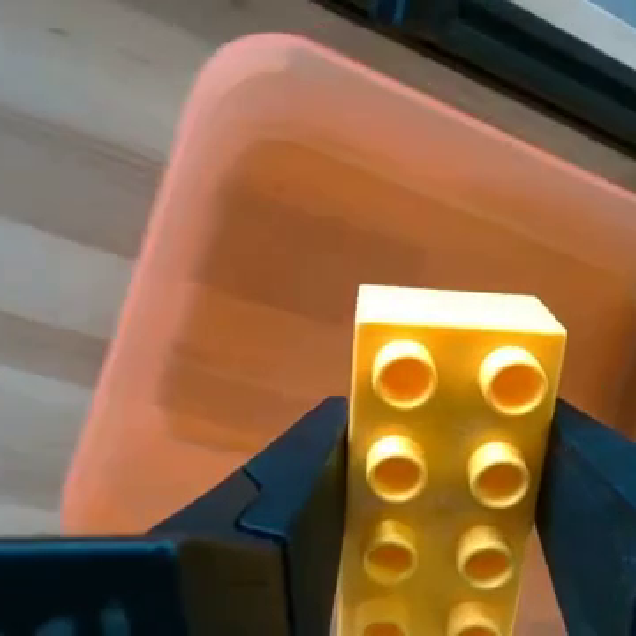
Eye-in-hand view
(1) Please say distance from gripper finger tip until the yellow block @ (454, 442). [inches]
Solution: Roughly 0.8 in.
